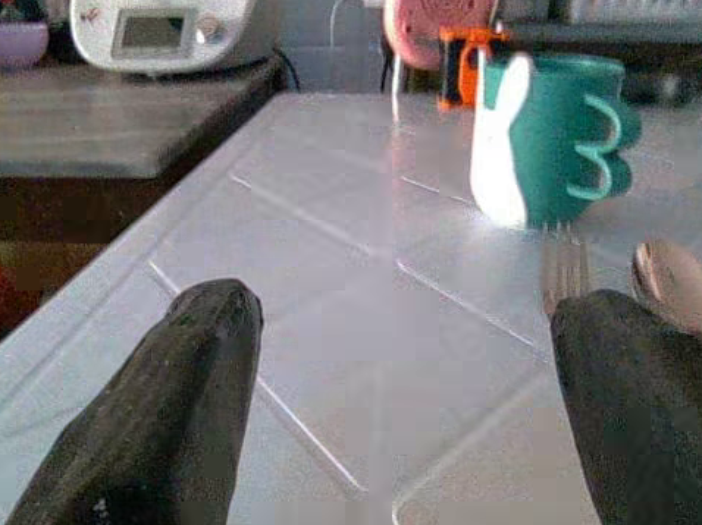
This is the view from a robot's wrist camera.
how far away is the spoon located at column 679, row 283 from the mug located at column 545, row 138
The distance of the mug located at column 545, row 138 from the spoon located at column 679, row 283 is about 4.1 inches.
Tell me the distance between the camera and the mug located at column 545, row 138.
The camera sees the mug located at column 545, row 138 at a depth of 12.9 inches.
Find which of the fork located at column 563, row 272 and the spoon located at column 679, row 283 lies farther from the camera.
As for the fork located at column 563, row 272 and the spoon located at column 679, row 283, the farther away is the fork.
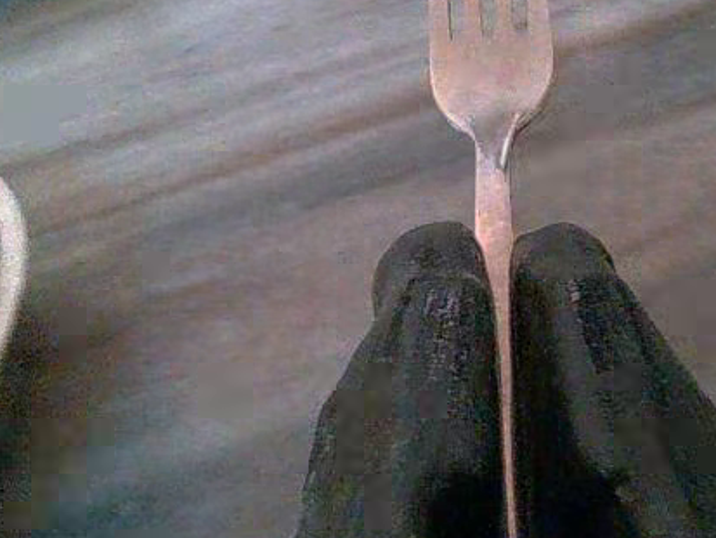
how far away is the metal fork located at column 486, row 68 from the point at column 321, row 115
The distance of the point at column 321, row 115 from the metal fork located at column 486, row 68 is about 2.6 inches.
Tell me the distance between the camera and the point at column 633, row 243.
The camera sees the point at column 633, row 243 at a depth of 5.0 inches.
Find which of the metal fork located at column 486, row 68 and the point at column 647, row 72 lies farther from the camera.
As for the metal fork located at column 486, row 68 and the point at column 647, row 72, the farther away is the point at column 647, row 72.
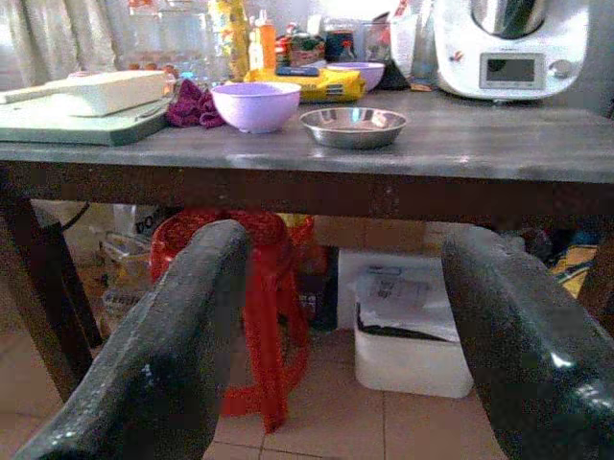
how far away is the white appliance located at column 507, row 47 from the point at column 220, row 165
The distance of the point at column 220, row 165 from the white appliance located at column 507, row 47 is about 25.7 inches.
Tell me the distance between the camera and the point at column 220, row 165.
The camera sees the point at column 220, row 165 at a depth of 20.4 inches.
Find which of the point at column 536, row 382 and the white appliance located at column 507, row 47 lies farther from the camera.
As for the point at column 536, row 382 and the white appliance located at column 507, row 47, the farther away is the white appliance located at column 507, row 47.
